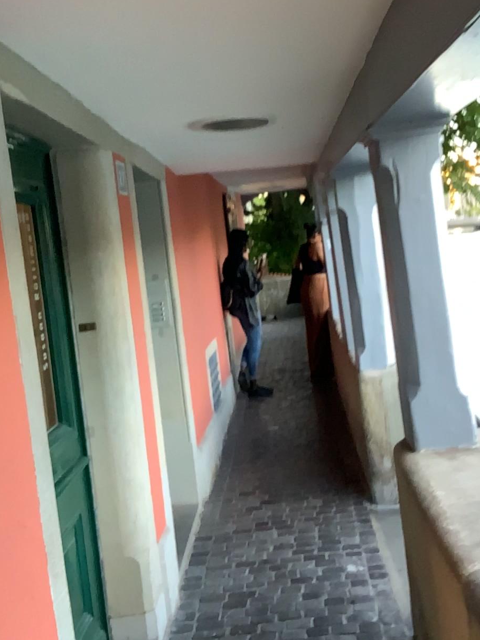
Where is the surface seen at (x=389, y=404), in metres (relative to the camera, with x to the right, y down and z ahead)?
(0.82, 0.46, 4.62)

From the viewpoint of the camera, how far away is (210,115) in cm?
343

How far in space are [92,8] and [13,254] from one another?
0.60 meters

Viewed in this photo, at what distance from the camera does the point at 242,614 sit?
3.55m

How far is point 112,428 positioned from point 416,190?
1.47 meters

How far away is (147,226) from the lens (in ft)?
14.2

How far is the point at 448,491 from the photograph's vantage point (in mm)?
2445

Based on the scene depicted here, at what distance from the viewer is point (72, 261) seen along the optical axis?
325 cm

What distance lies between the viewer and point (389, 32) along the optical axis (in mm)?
2099

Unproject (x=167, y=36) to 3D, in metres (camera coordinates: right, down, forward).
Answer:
(-0.19, -0.75, 2.21)

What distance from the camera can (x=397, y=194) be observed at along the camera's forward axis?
113 inches

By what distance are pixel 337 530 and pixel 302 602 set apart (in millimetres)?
831

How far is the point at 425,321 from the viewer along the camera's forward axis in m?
2.88

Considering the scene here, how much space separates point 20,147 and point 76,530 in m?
1.28

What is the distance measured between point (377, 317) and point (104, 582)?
203 cm

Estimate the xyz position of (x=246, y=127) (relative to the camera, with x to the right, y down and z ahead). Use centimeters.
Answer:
(3, -87, 378)

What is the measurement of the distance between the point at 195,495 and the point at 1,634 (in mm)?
3272

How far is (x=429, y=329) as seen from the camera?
9.44 feet
